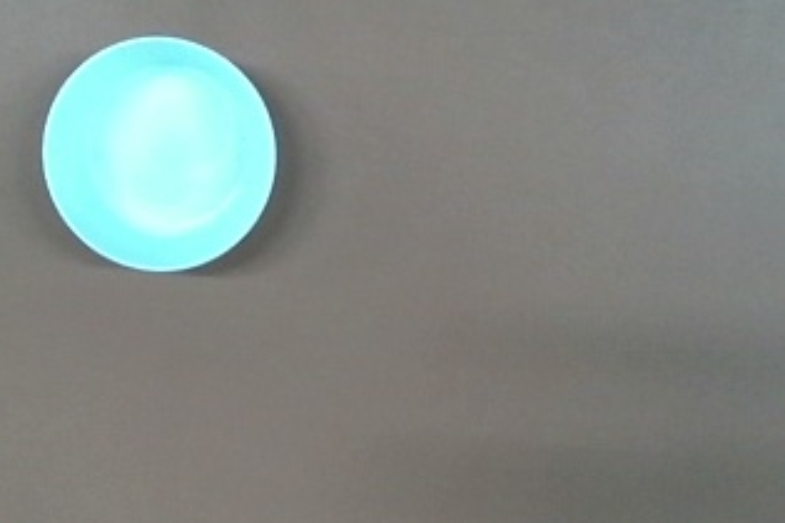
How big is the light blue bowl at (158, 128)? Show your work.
Actual size ≈ 12.1 cm
Edges: (159, 38), (159, 270)
Apparent size = 270 - 38 = 232 px
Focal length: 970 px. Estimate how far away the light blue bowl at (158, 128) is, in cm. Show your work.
Distance = focal length × actual size / apparent size = 970 × 12.1 / 232 = 50.6 cm
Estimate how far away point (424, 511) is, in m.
0.568
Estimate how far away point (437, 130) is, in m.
0.527
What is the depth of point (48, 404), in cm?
56.7
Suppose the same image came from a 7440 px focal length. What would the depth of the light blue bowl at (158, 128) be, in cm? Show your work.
Distance = focal length × actual size / apparent size = 7440 × 12.1 / 232 = 388.0 cm
